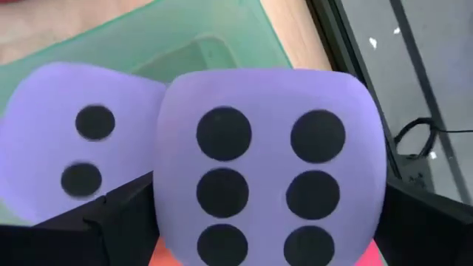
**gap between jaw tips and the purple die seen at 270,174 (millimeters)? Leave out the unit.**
35

